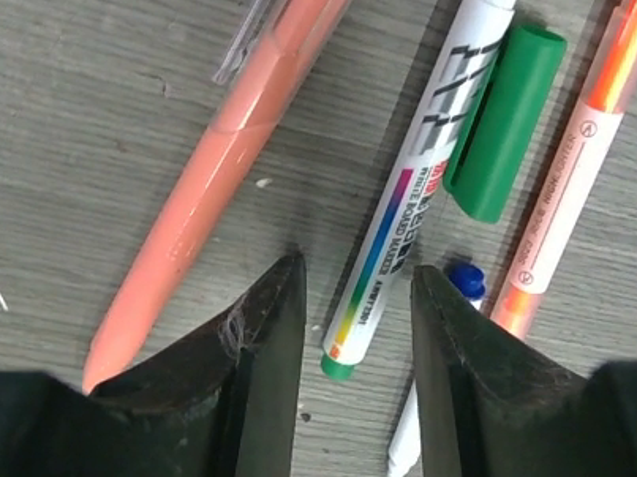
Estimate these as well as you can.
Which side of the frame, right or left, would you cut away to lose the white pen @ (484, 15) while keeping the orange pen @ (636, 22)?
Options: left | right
left
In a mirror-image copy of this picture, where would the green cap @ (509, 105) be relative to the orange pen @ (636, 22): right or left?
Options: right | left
right
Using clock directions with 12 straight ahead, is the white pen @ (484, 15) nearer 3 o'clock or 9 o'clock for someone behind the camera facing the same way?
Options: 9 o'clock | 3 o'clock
3 o'clock
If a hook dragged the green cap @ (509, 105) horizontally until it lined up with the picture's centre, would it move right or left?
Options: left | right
left
